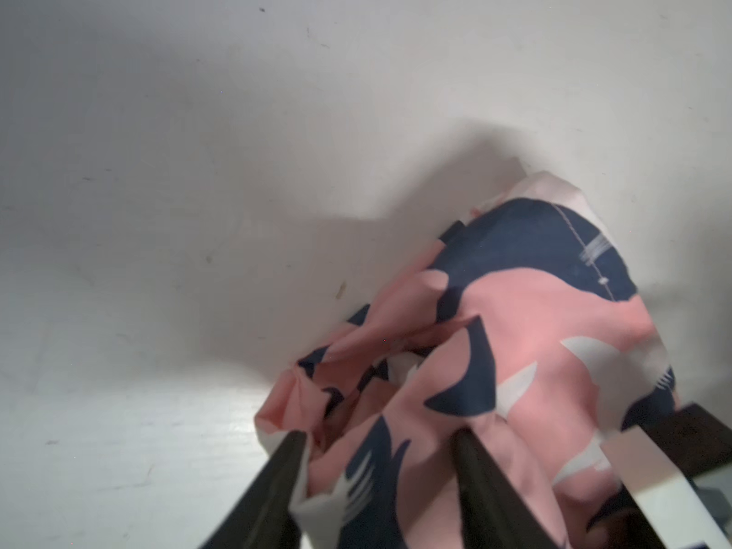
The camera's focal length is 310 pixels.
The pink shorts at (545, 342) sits 0.079 meters from the gripper's fingertips.
